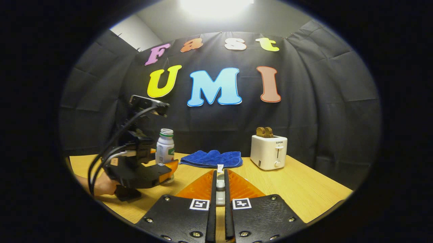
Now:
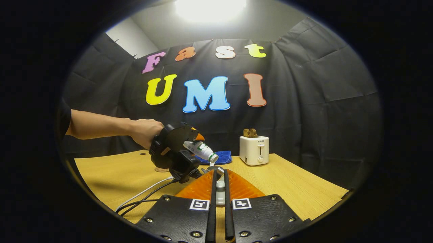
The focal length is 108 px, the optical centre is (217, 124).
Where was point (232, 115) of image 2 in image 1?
[243, 111]
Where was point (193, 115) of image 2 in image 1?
[199, 109]
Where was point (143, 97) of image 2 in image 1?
[144, 90]
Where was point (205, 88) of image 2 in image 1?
[213, 80]
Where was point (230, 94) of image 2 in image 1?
[242, 87]
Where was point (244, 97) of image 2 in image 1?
[257, 91]
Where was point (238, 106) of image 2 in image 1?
[250, 101]
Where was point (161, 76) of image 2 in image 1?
[165, 68]
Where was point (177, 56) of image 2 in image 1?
[183, 47]
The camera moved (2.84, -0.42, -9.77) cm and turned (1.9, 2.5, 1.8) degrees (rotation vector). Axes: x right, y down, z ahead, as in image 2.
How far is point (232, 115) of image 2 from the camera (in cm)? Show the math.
In image 1: (243, 111)
Lens distortion: small
Corrected for the turn = (243, 111) rotated by (-1.9, -2.5, -1.8) degrees = (238, 114)
Disparity in x = 238 - 232 = 6 px, too small to triangulate
Depth: about 77.3 cm
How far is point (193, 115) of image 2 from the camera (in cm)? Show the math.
In image 1: (199, 109)
Lens distortion: small
Corrected for the turn = (199, 109) rotated by (-1.9, -2.5, -1.8) degrees = (194, 113)
Disparity in y = 113 - 115 = -2 px, too small to triangulate
Depth: about 79.5 cm
